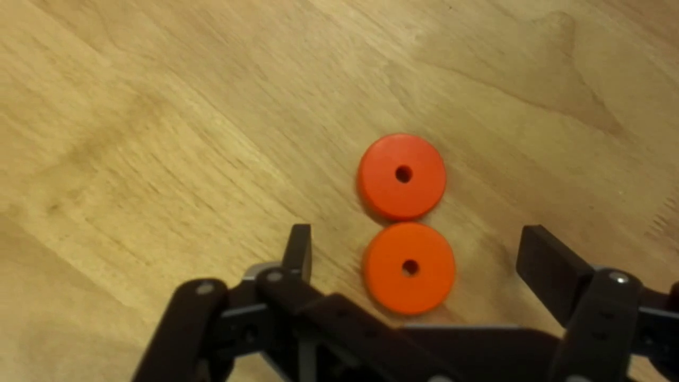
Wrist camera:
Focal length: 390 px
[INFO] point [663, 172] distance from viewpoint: 7.0 inches
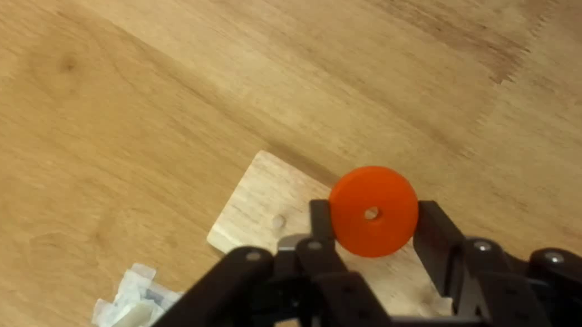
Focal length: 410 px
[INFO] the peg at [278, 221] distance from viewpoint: 7.8 inches
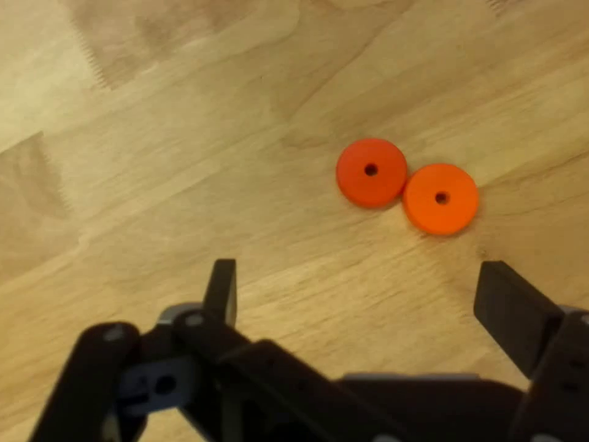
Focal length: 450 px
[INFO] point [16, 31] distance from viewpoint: 11.0 inches
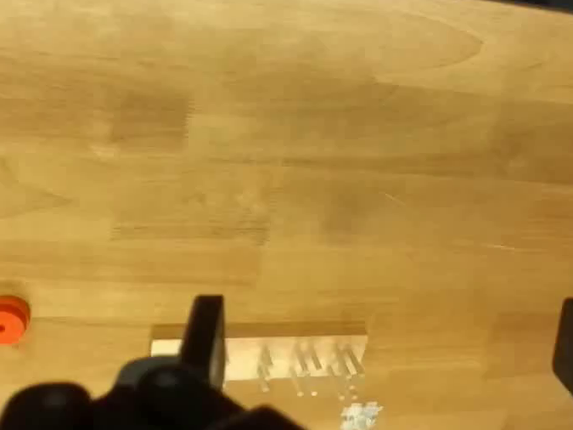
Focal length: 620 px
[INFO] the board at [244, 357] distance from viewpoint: 23.2 inches
